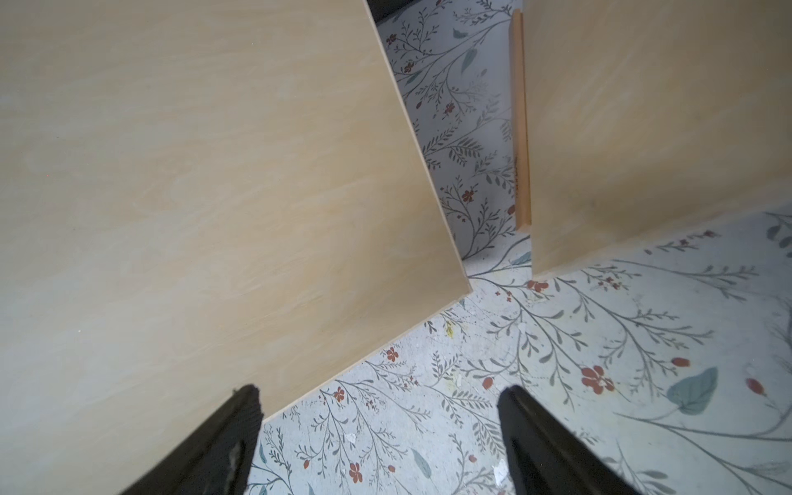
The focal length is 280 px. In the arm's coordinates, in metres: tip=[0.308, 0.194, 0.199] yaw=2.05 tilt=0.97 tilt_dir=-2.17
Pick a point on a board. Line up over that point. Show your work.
Board: pixel (227, 244)
Where the gripper would land: (506, 373)
Gap right in the picture ≈ -0.088 m
Gap up in the picture ≈ 0.064 m
Picture right, in the arm's axes = (cos(yaw), sin(yaw)) = (cos(2.05), sin(2.05)) = (-0.461, 0.887)
Picture up, in the arm's axes = (-sin(yaw), cos(yaw)) = (-0.887, -0.461)
Move = gap right · picture right + gap up · picture up = -0.088 · (-0.461, 0.887) + 0.064 · (-0.887, -0.461) = (-0.016, -0.108) m
Target = tip + move = (0.308, 0.194) + (-0.016, -0.108) = (0.292, 0.086) m
Length of the move = √((-0.016)² + (-0.108)²) = 0.109 m
Lined up before moving (within 0.02 m)? 0.109 ≥ 0.02, so no
